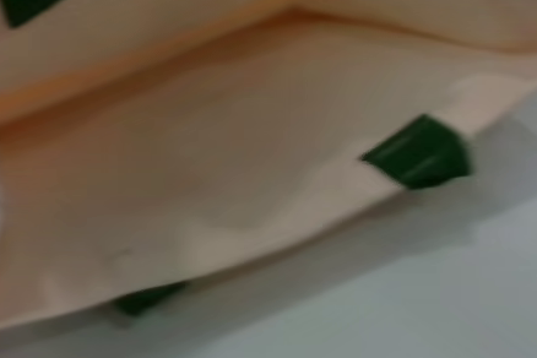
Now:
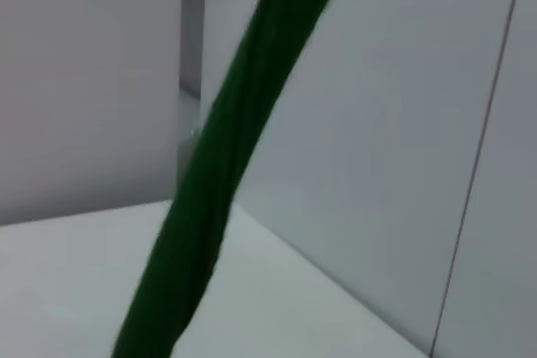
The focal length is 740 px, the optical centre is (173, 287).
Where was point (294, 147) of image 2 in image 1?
out of view
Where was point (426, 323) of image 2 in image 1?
out of view
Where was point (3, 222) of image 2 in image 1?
out of view
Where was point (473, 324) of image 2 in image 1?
out of view
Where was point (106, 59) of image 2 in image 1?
out of view
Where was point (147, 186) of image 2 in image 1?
out of view
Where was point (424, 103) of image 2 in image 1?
out of view
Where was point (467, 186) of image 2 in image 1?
out of view
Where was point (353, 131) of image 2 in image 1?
out of view
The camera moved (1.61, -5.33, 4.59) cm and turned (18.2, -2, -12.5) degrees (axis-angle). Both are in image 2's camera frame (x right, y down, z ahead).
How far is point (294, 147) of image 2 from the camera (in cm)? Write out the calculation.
Same point in image 1: out of view, so can't triangulate
Estimated depth ≈ 68.2 cm
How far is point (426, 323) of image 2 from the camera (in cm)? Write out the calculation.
Same point in image 1: out of view, so can't triangulate
Estimated depth ≈ 55.8 cm
